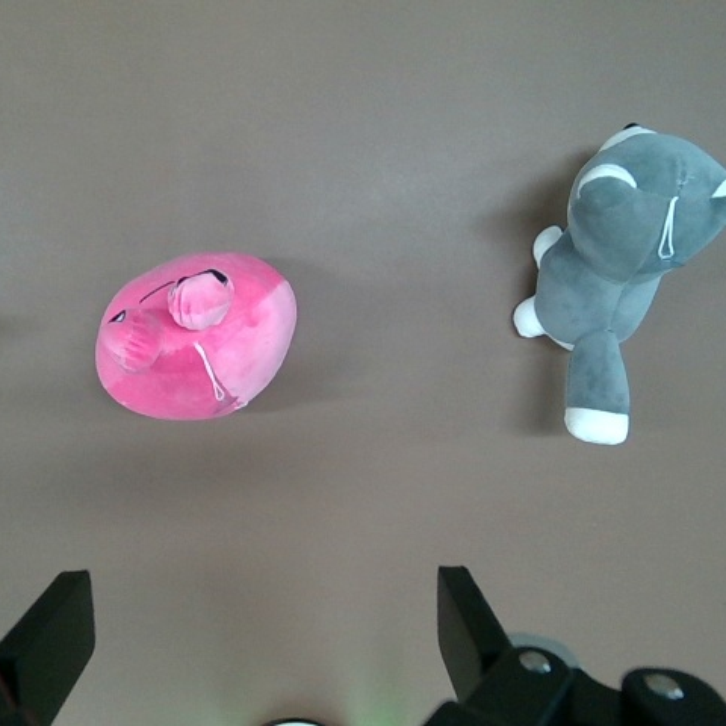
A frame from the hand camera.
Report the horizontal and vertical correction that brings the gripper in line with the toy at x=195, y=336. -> Shift it 7.2 centimetres to the left and 4.7 centimetres up.
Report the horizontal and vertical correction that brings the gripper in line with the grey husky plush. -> Shift it 27.6 centimetres to the right and 15.1 centimetres up.
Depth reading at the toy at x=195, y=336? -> About 46.5 centimetres from the camera.
